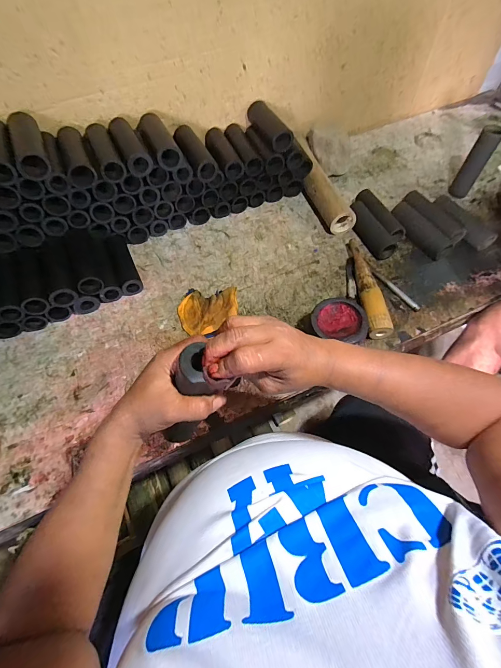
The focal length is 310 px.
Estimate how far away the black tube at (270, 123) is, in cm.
84.5
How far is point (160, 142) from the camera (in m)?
0.72
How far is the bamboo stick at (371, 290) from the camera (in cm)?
73.5
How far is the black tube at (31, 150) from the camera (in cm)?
66.6
